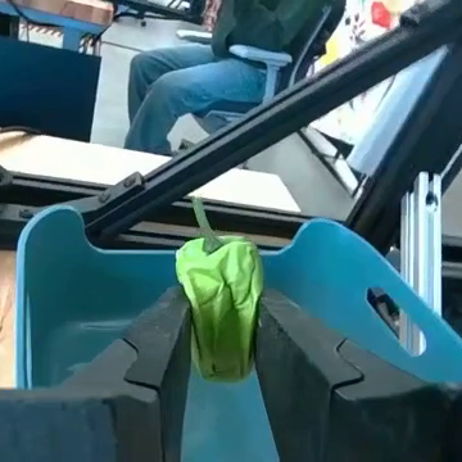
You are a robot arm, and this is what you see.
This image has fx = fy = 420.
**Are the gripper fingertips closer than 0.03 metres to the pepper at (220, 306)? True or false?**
True.

